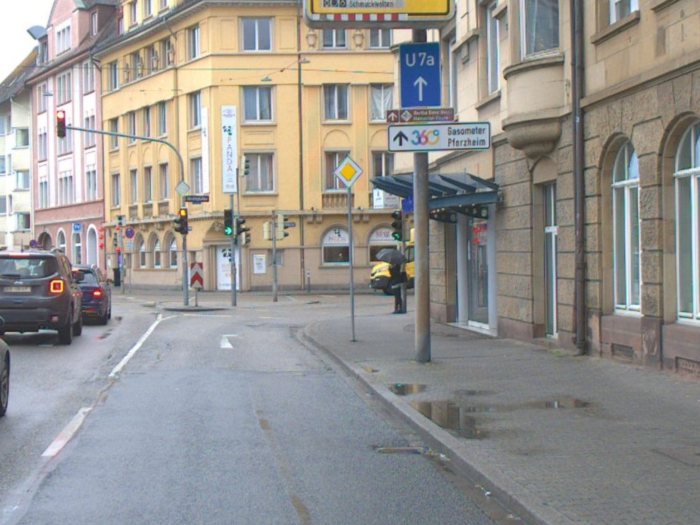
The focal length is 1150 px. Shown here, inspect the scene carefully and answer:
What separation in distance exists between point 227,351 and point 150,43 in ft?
153

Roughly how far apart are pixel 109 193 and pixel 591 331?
56.1m

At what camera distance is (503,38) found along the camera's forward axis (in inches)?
853

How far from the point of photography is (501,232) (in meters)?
22.0

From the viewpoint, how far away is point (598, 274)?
54.8 feet

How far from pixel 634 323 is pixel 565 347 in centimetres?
295

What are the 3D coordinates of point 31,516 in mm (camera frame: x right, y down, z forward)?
(-1956, 1487, 6998)

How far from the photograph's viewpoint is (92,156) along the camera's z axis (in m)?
72.9

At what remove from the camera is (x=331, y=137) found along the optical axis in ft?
188

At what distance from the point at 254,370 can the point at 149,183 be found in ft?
161

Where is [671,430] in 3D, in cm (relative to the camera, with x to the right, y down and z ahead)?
(287, 143, 1049)

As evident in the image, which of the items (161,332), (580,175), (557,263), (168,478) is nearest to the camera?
(168,478)

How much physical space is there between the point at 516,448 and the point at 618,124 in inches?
286

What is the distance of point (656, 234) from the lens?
14.5m

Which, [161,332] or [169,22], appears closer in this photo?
[161,332]

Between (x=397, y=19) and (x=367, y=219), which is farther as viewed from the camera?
(x=367, y=219)

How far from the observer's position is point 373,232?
5802cm

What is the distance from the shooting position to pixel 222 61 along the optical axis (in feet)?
186

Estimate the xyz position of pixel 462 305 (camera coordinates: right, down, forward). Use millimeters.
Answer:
(2508, 902, 25925)

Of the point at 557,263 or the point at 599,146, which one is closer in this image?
the point at 599,146

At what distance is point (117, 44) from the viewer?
66.7 m

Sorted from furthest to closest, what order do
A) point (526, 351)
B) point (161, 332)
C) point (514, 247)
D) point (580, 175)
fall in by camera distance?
point (161, 332) → point (514, 247) → point (526, 351) → point (580, 175)

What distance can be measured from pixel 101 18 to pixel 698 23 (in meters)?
63.2
